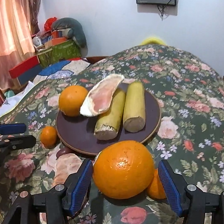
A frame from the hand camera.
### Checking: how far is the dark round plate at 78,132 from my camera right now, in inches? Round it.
Close to 8 inches.

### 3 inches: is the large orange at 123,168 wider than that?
No

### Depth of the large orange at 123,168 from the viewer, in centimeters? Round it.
It's roughly 11 centimeters from the lens.

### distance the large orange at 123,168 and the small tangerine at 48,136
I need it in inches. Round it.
Somewhere around 6 inches.

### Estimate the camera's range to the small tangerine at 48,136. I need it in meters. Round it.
It's 0.18 meters away.

